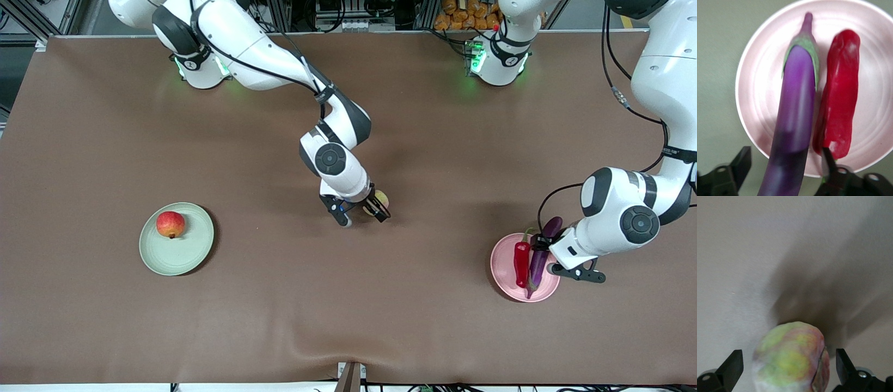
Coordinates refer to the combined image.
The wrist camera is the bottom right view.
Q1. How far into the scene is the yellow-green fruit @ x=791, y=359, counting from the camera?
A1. 11.7 cm

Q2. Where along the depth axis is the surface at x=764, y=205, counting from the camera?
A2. 14.0 cm

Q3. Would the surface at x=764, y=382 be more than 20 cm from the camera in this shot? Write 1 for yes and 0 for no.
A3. 0

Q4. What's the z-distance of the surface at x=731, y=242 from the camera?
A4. 15.7 cm

